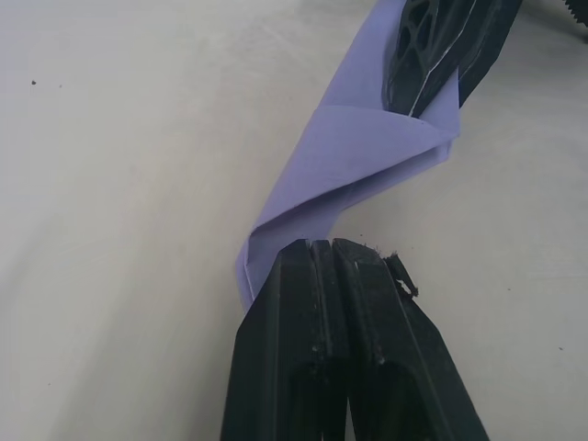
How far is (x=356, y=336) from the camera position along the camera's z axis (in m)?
0.060

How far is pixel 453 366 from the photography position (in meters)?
0.058

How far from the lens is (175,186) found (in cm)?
12.8

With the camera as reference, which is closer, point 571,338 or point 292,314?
point 292,314

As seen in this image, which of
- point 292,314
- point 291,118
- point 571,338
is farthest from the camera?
point 291,118

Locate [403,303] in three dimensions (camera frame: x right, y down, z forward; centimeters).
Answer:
(2.0, 1.5, 6.5)

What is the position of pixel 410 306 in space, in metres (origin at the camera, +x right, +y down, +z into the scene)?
(0.021, 0.016, 0.065)

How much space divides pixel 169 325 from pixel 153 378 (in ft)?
0.046

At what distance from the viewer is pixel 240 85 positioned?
15.4 cm

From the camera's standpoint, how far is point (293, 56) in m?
0.159

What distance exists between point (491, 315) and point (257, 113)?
4.23 inches

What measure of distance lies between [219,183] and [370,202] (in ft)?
0.172

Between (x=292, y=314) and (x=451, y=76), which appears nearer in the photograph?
(x=292, y=314)

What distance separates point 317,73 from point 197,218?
0.079m

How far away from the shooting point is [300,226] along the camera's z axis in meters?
0.102

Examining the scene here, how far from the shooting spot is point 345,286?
2.66 inches

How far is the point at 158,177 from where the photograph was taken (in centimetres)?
13.2

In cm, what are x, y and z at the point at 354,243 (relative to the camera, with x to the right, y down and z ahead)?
(1.4, 0.5, 8.3)

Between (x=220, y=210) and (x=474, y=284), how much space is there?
0.081 metres

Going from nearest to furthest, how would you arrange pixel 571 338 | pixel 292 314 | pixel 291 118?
1. pixel 292 314
2. pixel 571 338
3. pixel 291 118

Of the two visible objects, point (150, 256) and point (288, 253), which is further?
point (150, 256)

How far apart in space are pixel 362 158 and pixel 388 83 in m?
0.027

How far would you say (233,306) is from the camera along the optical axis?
101 millimetres
